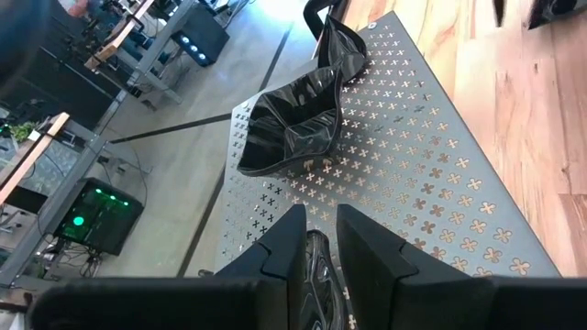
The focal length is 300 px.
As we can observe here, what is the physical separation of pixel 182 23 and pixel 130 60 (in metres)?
0.716

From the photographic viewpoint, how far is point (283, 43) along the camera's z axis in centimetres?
273.9

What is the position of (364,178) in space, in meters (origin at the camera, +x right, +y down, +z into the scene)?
(0.049, 0.007, 0.212)

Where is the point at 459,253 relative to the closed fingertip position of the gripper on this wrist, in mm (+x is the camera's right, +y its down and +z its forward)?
(74, 25, 43)

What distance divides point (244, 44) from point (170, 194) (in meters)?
1.877

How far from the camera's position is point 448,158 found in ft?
0.600

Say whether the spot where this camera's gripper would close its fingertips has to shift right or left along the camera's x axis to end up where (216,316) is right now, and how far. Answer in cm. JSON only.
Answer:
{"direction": "left", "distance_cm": 2.0}

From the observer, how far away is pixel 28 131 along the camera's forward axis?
236.9cm

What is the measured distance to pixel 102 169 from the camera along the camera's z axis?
105.08 inches

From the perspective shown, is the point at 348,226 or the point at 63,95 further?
the point at 63,95

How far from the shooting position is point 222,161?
2217 mm

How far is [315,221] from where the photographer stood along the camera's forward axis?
0.709 feet

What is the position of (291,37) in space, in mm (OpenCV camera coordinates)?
(-39, -1210, 2736)

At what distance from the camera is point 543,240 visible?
244 mm

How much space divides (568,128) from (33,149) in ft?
9.300

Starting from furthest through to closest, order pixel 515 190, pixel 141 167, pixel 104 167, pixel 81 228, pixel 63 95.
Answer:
pixel 63 95 > pixel 141 167 > pixel 104 167 > pixel 81 228 > pixel 515 190

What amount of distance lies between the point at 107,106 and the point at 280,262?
14.173ft

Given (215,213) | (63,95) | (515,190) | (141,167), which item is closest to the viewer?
(515,190)

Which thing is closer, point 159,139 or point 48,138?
point 48,138

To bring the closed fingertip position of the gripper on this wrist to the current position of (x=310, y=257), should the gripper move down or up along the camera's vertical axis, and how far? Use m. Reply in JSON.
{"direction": "down", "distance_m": 0.039}

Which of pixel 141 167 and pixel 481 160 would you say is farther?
pixel 141 167

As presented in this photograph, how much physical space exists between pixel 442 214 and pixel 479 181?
2.7 cm

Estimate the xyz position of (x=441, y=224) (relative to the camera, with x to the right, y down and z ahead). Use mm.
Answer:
(82, 31, 165)

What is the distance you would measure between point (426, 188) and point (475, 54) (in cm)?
29.8

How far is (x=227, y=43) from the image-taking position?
3.595m

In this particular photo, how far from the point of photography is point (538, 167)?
273mm

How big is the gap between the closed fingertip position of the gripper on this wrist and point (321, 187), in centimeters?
12.2
